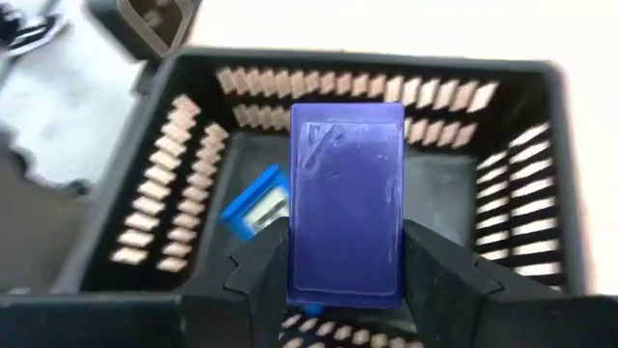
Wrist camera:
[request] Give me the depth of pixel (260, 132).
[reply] 17.2 cm
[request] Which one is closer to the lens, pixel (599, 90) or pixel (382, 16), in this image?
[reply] pixel (599, 90)
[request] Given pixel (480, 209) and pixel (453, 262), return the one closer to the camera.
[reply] pixel (453, 262)
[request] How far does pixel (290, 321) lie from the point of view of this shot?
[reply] 11.8 cm
